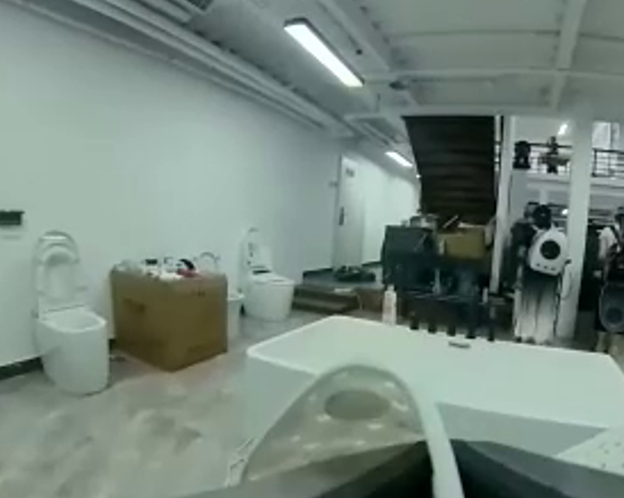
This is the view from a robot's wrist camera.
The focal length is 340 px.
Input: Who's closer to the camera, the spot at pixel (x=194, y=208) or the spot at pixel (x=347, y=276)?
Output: The spot at pixel (x=194, y=208) is closer.
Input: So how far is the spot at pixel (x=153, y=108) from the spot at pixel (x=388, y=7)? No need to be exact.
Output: My estimate is 218 cm.
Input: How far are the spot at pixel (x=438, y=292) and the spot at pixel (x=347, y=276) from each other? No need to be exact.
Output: ~165 cm
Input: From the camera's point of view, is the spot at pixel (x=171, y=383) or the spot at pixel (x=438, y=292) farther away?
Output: It would be the spot at pixel (x=438, y=292).
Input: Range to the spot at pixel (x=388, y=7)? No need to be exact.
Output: About 253 cm from the camera.
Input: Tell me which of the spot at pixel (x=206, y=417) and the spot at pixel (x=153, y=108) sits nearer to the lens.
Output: The nearer one is the spot at pixel (x=206, y=417).
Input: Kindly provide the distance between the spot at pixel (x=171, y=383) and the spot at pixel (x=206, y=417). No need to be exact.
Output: About 56 cm.
